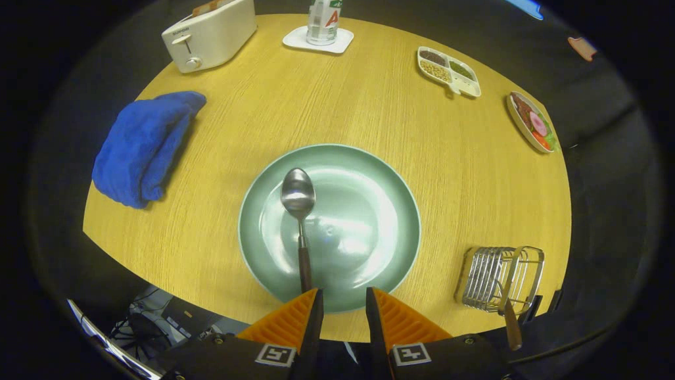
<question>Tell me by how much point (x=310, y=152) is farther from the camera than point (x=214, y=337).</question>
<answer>About 17.8 cm</answer>
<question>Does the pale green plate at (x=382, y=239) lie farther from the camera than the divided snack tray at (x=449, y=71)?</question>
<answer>No</answer>
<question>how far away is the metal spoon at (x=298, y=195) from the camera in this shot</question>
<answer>About 22.7 cm</answer>
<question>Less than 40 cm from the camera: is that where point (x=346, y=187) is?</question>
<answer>Yes</answer>
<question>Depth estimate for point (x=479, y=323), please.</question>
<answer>About 22.7 cm</answer>
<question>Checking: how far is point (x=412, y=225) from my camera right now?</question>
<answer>About 23.3 cm</answer>
